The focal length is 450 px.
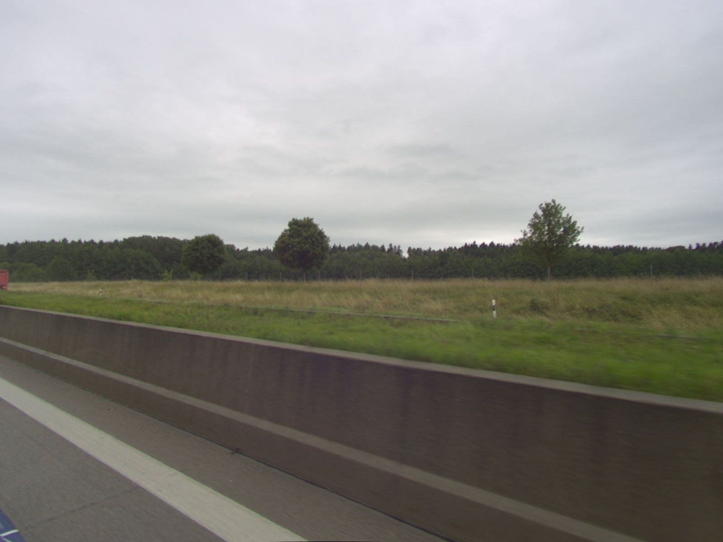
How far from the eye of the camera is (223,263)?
67.4 m

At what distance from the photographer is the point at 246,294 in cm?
4215

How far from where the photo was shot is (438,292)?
102 feet

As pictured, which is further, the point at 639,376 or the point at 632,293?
the point at 632,293

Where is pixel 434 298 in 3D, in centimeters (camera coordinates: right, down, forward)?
(474, 175, 3023)

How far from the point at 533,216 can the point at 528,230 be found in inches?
71.4

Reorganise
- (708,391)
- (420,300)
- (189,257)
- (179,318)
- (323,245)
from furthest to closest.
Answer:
(189,257) → (323,245) → (420,300) → (179,318) → (708,391)

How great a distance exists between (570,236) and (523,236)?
3698 mm

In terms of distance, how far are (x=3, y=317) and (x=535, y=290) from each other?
2693cm

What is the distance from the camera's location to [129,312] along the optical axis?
844 centimetres

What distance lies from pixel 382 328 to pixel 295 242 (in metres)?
46.3

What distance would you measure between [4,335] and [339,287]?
95.7ft

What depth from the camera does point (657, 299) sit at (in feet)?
77.1

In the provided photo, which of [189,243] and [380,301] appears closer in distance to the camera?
[380,301]

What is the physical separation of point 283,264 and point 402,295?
77.4 feet

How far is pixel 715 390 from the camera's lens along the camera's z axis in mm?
2262

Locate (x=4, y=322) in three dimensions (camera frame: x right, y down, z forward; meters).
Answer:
(-7.05, 0.99, 8.44)

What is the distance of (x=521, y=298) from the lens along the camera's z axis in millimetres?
27165

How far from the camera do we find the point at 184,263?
65.9 metres

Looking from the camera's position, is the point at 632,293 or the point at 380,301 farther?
the point at 380,301

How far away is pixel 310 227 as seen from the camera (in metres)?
53.0

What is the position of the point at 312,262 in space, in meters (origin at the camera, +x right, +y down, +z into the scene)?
(-5.67, -0.92, 51.76)

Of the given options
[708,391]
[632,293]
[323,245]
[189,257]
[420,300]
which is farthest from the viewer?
[189,257]
